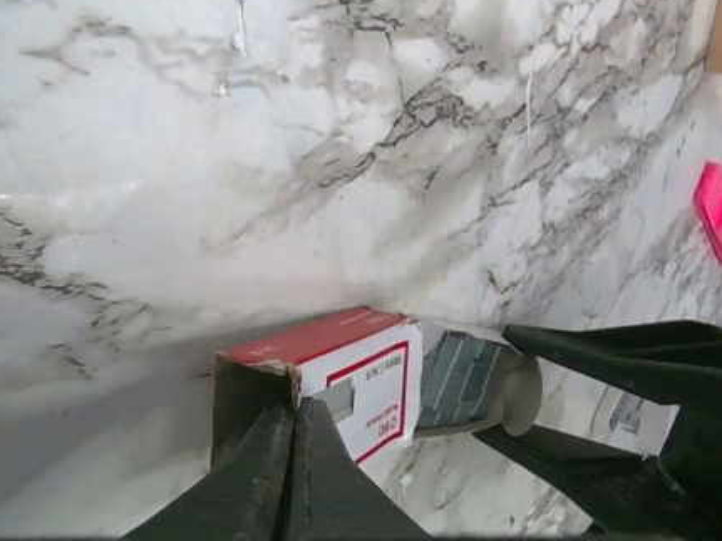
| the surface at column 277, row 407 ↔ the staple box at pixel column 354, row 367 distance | 34 mm |
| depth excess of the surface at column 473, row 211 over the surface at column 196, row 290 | 84 mm |
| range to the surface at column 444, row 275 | 234 mm |
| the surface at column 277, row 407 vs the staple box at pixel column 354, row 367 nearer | the surface at column 277, row 407 |
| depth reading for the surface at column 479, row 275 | 254 mm |
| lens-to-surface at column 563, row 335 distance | 268 mm |
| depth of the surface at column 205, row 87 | 140 mm |
